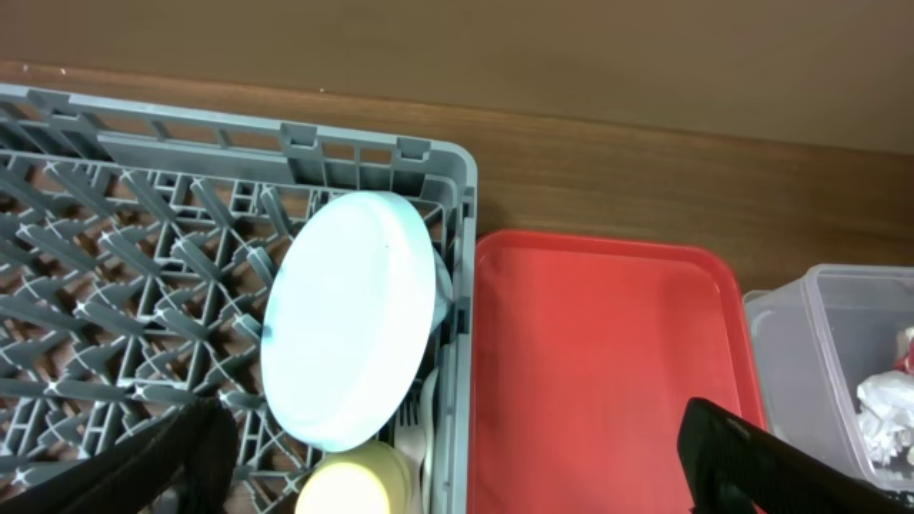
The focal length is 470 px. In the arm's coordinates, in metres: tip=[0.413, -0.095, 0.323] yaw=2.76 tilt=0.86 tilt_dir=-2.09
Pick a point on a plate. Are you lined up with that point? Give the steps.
Plate: at (350, 321)
Going straight down, the gripper lands at: (396, 440)
Gap right in the image ~ -0.036 m
Gap up in the image ~ 0.069 m
Image right, in the arm's axes = (cos(yaw), sin(yaw)) = (cos(2.76), sin(2.76)) = (-0.928, 0.372)
Image up, in the arm's axes = (-sin(yaw), cos(yaw)) = (-0.372, -0.928)
Move = gap right * image right + gap up * image up = -0.036 * (-0.928, 0.372) + 0.069 * (-0.372, -0.928) = (0.008, -0.077) m
Goal = tip + move = (0.413, -0.095) + (0.008, -0.077) = (0.421, -0.172) m
Distance to move = sqrt(0.008**2 + (-0.077)**2) = 0.077 m
Lined up (within 0.02 m)? 0.077 >= 0.02, so no
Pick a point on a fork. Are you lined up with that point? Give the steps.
Fork: at (414, 430)
Going straight down, the gripper lands at: (396, 440)
Gap right in the image ~ 0.015 m
Gap up in the image ~ 0.008 m
Image right, in the arm's axes = (cos(yaw), sin(yaw)) = (cos(2.76), sin(2.76)) = (-0.928, 0.372)
Image up, in the arm's axes = (-sin(yaw), cos(yaw)) = (-0.372, -0.928)
Move = gap right * image right + gap up * image up = 0.015 * (-0.928, 0.372) + 0.008 * (-0.372, -0.928) = (-0.017, -0.002) m
Goal = tip + move = (0.413, -0.095) + (-0.017, -0.002) = (0.396, -0.097) m
Distance to move = sqrt((-0.017)**2 + (-0.002)**2) = 0.017 m
Lined up (within 0.02 m)? 0.017 < 0.02, so yes
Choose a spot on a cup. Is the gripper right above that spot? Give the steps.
Cup: at (356, 483)
Going straight down, the gripper lands at: (396, 440)
Gap right in the image ~ -0.025 m
Gap up in the image ~ -0.026 m
Image right, in the arm's axes = (cos(yaw), sin(yaw)) = (cos(2.76), sin(2.76)) = (-0.928, 0.372)
Image up, in the arm's axes = (-sin(yaw), cos(yaw)) = (-0.372, -0.928)
Move = gap right * image right + gap up * image up = -0.025 * (-0.928, 0.372) + (-0.026) * (-0.372, -0.928) = (0.033, 0.015) m
Goal = tip + move = (0.413, -0.095) + (0.033, 0.015) = (0.446, -0.080) m
Distance to move = sqrt(0.033**2 + 0.015**2) = 0.036 m
Lined up (within 0.02 m)? 0.036 >= 0.02, so no
